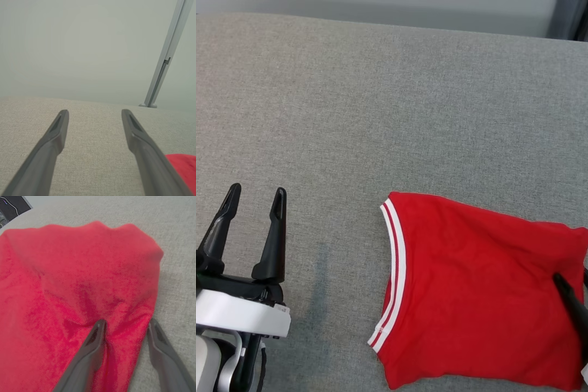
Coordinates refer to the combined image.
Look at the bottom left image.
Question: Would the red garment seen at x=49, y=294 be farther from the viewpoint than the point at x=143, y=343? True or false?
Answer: true

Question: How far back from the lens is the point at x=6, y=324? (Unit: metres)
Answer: ~0.135 metres

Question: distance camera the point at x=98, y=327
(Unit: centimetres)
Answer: ~9.5 centimetres

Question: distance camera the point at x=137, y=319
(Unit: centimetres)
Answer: ~9.3 centimetres

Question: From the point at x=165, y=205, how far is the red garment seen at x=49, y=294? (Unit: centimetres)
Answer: ~14.1 centimetres

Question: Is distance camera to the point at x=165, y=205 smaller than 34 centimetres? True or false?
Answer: true

